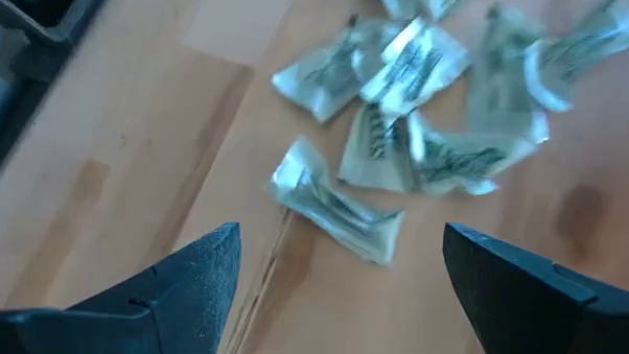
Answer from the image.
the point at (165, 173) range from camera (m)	0.154
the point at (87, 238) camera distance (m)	0.148
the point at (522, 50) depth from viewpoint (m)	0.152
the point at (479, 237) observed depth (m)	0.094
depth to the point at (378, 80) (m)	0.149
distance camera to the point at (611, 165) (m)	0.145
